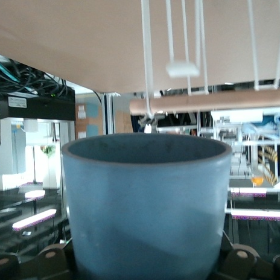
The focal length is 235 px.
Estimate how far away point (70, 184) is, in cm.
8.9
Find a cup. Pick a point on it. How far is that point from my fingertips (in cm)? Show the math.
Where the fingertips would meet: pixel (152, 235), depth ≈ 16.4 cm
Cup: pixel (144, 206), depth ≈ 7.9 cm
Ahead = object depth - fingertip depth = 7.9 - 16.4 = -8.5 cm
Right of the fingertips ≈ 0.3 cm
Down from the fingertips ≈ -4.3 cm
Distance = sqrt(ahead^2 + right^2 + down^2) = sqrt((-8.5)^2 + 0.3^2 + (-4.3)^2) = 9.5 cm
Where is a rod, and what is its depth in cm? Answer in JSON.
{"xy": [244, 100], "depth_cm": 18.2}
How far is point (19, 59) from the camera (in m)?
0.541
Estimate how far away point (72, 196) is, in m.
0.089
